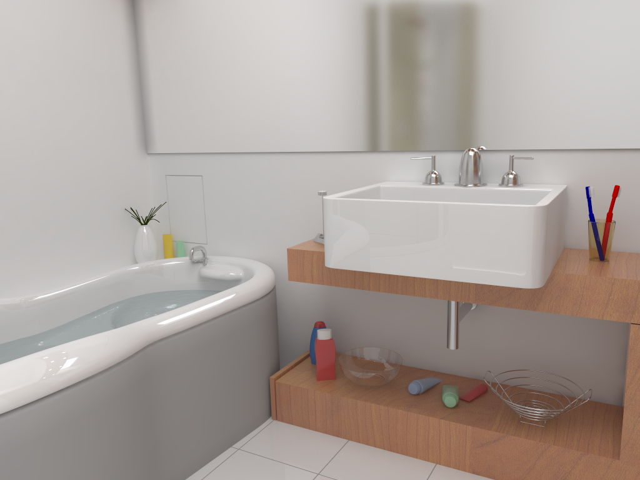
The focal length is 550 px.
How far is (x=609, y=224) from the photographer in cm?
165

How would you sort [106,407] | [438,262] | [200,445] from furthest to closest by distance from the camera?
[200,445] → [438,262] → [106,407]

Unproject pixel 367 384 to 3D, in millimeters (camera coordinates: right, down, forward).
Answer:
(174, 530, 2040)

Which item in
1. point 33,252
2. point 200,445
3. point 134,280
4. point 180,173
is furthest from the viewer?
point 180,173

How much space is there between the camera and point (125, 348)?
58.6 inches

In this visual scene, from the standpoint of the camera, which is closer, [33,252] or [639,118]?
[639,118]

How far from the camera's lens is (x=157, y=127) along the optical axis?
8.85 ft

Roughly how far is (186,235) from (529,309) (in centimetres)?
171

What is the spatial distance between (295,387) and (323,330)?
0.24 m

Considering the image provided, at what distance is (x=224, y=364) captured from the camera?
6.43 feet

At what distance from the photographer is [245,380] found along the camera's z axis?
207cm

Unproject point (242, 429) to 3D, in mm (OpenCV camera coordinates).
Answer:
(-290, 710, 2080)

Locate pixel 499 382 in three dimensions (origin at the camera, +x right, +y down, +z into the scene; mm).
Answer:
(679, 539, 2101)

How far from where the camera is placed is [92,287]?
2.24 m

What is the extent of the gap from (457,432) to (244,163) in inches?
56.2

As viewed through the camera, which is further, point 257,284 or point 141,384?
point 257,284

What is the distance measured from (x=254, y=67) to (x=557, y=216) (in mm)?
1392

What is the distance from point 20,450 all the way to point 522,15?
1.87m

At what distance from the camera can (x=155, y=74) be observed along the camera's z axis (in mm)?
2637

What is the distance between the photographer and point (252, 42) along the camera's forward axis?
2.34 m

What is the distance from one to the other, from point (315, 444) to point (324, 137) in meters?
1.19

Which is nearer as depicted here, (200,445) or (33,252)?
(200,445)

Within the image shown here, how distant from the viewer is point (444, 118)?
79.1 inches
